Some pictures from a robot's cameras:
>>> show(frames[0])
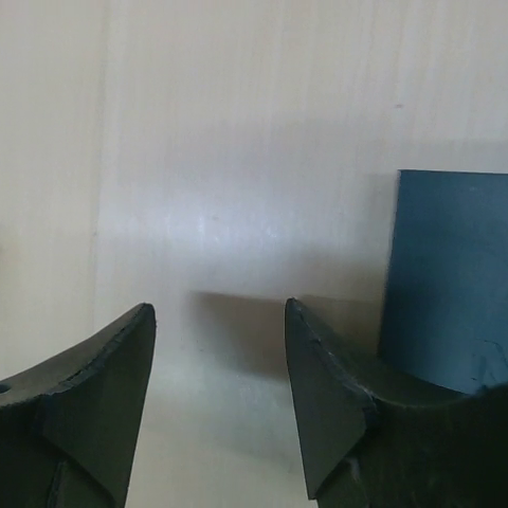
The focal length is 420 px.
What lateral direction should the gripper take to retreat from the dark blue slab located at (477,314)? left
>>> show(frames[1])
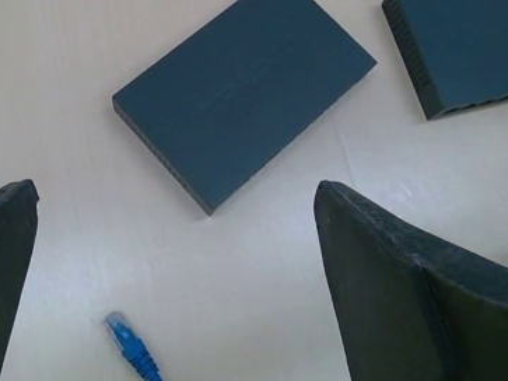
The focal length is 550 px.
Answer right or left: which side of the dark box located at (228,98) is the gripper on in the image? left
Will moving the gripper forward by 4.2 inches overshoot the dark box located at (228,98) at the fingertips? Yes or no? no
